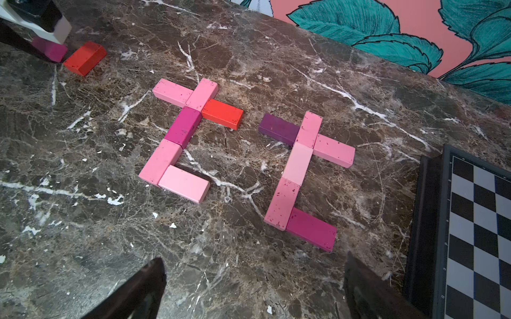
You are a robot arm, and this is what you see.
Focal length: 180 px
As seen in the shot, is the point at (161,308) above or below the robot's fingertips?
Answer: below
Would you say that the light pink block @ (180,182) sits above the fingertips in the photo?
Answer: yes
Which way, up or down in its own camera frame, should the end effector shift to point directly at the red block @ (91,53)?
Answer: up
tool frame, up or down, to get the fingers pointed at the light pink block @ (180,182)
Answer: down
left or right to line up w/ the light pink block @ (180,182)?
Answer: left
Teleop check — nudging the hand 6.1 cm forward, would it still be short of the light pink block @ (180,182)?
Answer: yes
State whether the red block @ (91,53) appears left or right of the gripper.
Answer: left
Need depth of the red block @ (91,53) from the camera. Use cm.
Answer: 30.9 cm
